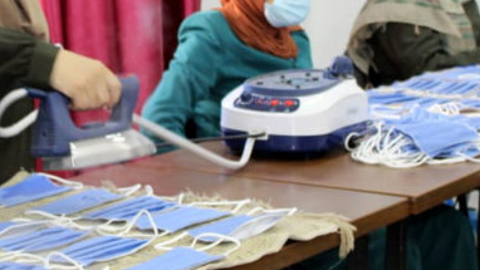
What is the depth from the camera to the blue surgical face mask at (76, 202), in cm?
190.3
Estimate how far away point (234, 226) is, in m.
1.74
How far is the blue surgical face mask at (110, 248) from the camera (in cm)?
164.9
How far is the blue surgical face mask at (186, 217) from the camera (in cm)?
180.0
